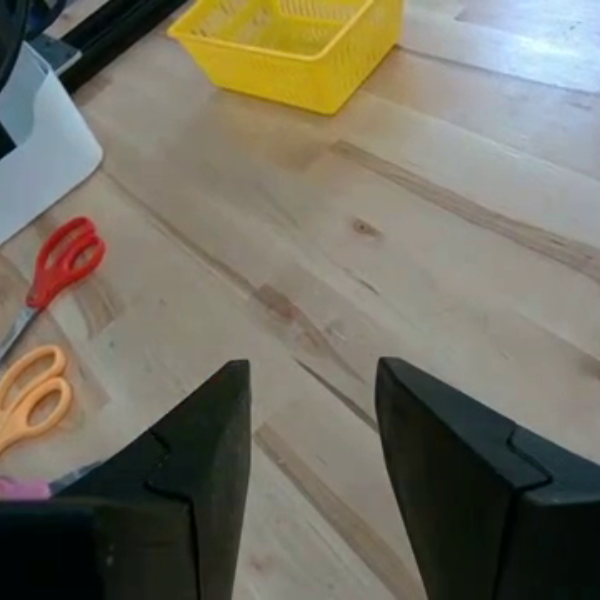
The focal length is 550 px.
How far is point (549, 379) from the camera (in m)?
0.236
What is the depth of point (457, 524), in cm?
7.7
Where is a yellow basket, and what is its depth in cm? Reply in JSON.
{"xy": [305, 60], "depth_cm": 33.7}
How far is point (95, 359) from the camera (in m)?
0.332
